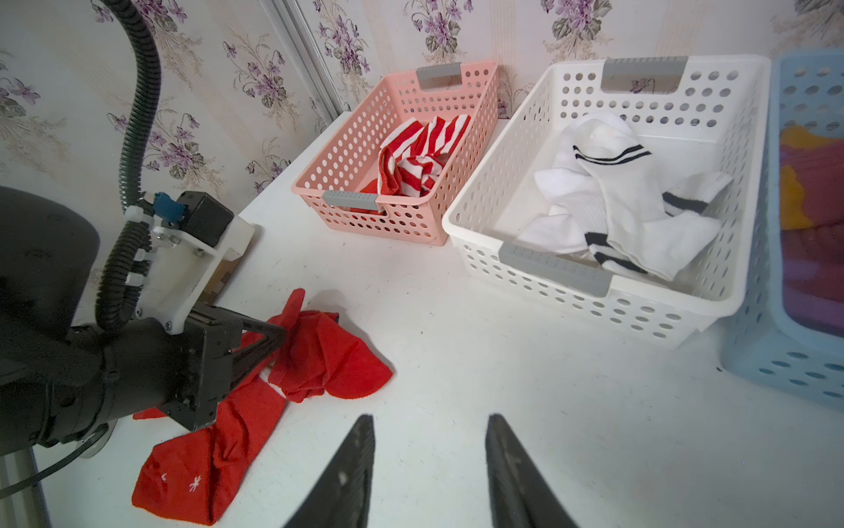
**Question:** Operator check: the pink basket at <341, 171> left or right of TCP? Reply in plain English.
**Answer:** I'm going with left.

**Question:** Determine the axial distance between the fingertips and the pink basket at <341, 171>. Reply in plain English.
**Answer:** Close to 0.407 m.

